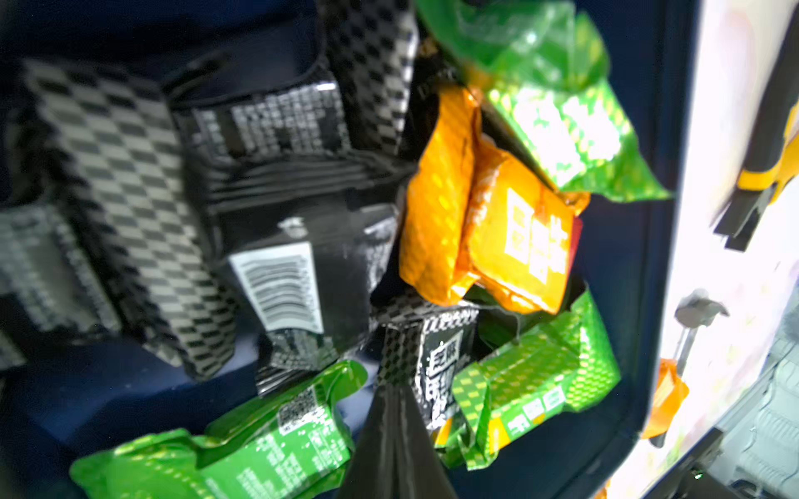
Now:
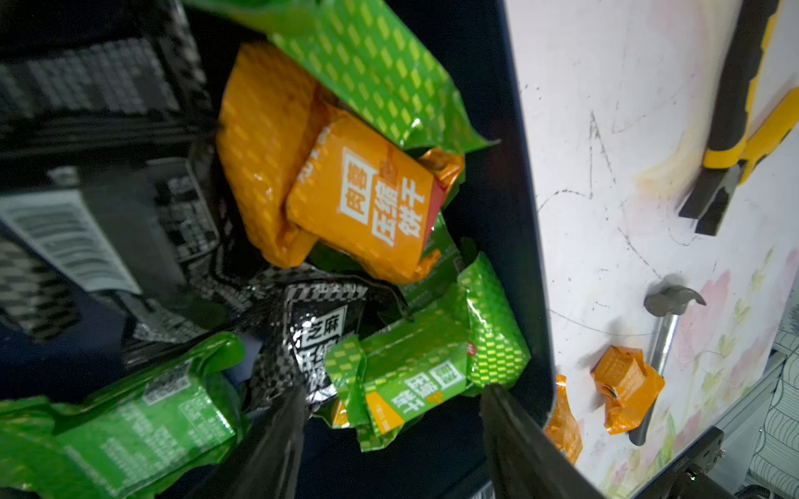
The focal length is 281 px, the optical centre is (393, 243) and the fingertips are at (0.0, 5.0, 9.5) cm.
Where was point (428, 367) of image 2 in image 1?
[543, 393]
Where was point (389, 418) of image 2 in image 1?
[501, 440]
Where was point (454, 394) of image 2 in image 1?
[552, 415]
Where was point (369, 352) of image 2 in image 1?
[490, 379]
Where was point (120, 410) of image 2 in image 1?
[258, 441]
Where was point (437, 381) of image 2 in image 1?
[545, 404]
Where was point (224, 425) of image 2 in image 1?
[343, 450]
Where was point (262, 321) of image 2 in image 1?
[370, 343]
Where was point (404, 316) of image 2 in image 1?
[512, 340]
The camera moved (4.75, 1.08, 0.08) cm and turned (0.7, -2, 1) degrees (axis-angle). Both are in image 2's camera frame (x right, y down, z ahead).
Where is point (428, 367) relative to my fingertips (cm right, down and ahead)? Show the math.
In image 1: (543, 393)
Lens distortion: small
With the camera's turn undone = (543, 393) rotated by (-0.7, 2, -1) degrees = (560, 398)
Parallax in x = 560 − 428 = 132 px
Pixels from centre = 560 − 393 = 167 px
Depth = (focal length × move right − pixels from centre × move ahead) ÷ parallax = (281 × 4.75 − 167 × 0.08) ÷ 132 = (1334.75 − 13.36) ÷ 132 = 1321.39 ÷ 132 = 10.0 cm
Right of the camera ≈ 1.2 cm
Down from the camera ≈ 4.2 cm
Offset = (right, down, depth) − fingertips = (1.2, 4.2, 10.0) − (0.0, 5.0, 9.5) = (1.2, -0.8, 0.5) cm
Between the fingers? maybe
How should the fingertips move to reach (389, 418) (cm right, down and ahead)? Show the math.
In image 1: (501, 440)
Lens distortion: small
With the camera's turn undone = (501, 440) rotated by (-0.7, 2, -1) degrees = (517, 446)
Parallax in x = 517 − 389 = 128 px
Pixels from centre = 517 − 393 = 124 px
Depth = (focal length × move right − pixels from centre × move ahead) ÷ parallax = (281 × 4.75 − 124 × 0.08) ÷ 128 = (1334.75 − 9.92) ÷ 128 = 1324.83 ÷ 128 = 10.4 cm
Right of the camera ≈ -0.1 cm
Down from the camera ≈ 6.2 cm
Offset = (right, down, depth) − fingertips = (-0.1, 6.2, 10.4) − (0.0, 5.0, 9.5) = (-0.1, 1.2, 0.9) cm
Between the fingers? maybe
